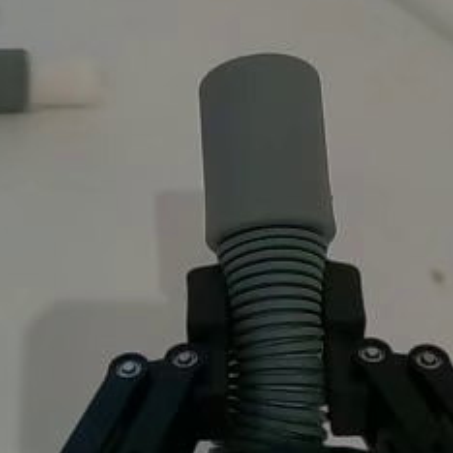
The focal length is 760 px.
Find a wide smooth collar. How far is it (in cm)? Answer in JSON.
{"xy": [264, 148], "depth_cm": 16.8}
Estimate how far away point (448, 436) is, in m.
0.137
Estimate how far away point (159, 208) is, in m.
0.297
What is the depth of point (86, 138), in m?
0.310
